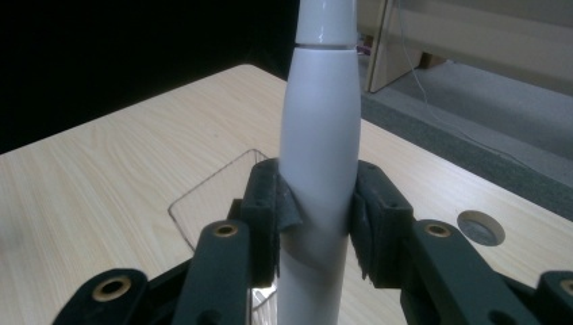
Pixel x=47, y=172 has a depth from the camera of 0.412m.
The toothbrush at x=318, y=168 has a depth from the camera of 0.085m.
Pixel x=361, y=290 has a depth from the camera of 0.289m.
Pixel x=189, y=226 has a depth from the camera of 0.253m.
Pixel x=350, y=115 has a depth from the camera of 0.082m.
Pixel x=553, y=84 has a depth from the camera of 1.236m.
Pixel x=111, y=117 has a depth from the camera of 0.515m.
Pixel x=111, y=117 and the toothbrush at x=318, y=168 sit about 0.540m from each other.
